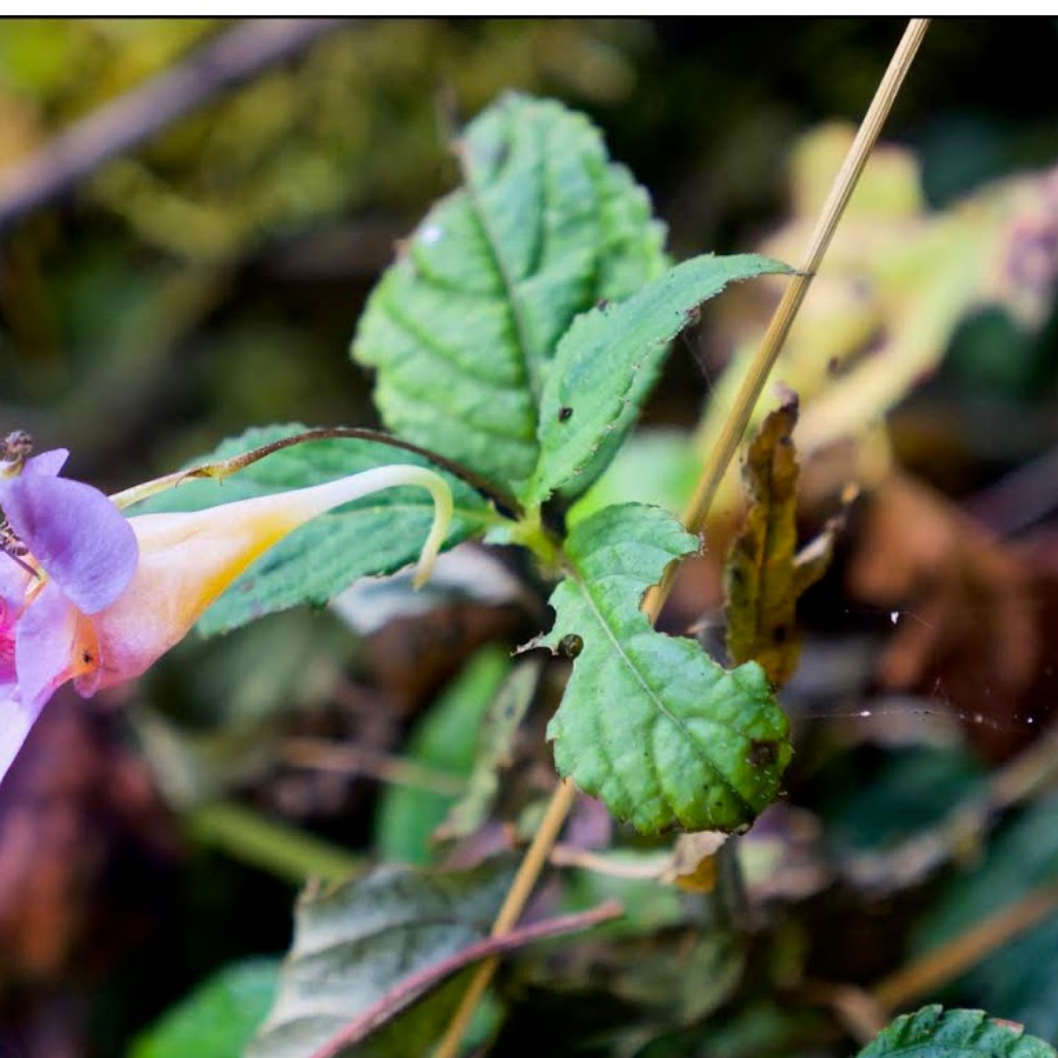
Relative to the camera, the small green leaflet at (504, 286) sits at a depth of 6.8 inches.
The direct distance between the point at (748, 600) and the small green leaflet at (504, 286) works out to 1.5 inches.
The distance separating the point at (140, 429) and the point at (239, 342) is roughly 0.9 inches.
The z-distance from the camera to the point at (239, 342) is 13.1 inches.
The point at (140, 429) sits 12.9 inches from the camera.
